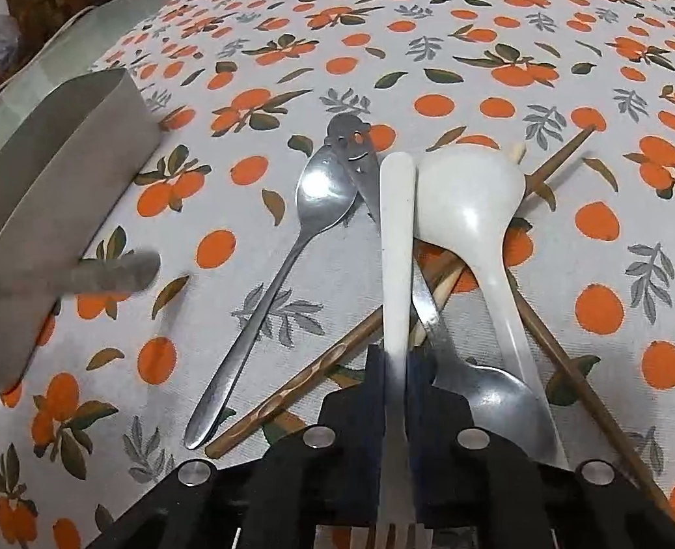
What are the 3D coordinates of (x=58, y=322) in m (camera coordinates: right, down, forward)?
(-0.156, 0.027, 0.183)

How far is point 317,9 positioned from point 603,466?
38.4 cm

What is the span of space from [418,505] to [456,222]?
9.7 cm

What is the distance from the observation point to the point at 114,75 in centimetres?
21.3

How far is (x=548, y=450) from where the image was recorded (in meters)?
0.103

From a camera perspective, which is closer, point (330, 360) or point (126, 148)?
point (330, 360)

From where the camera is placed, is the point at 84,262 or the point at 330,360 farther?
the point at 84,262

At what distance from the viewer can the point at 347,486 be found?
0.231 feet

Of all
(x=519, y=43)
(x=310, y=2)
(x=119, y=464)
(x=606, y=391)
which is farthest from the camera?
(x=310, y=2)

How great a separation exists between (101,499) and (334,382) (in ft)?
0.385

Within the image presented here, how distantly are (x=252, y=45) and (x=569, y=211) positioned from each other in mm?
279

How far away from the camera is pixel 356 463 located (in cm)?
7.5

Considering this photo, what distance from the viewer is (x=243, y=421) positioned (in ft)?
0.447

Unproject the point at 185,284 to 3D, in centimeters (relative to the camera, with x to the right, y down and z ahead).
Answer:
(-7.0, 0.5, 17.4)

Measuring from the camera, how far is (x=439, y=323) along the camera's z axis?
133 mm

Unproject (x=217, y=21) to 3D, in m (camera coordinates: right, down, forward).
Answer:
(-0.136, -0.262, 0.350)

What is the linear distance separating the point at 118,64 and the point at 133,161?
0.840 feet

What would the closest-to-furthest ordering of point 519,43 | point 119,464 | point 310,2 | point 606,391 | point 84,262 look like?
point 606,391
point 119,464
point 84,262
point 519,43
point 310,2

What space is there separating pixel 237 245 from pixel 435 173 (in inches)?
3.63

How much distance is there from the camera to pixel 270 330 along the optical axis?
15.3cm

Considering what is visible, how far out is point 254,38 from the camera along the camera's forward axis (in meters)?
0.299

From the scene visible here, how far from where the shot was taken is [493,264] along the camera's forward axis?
0.129 meters
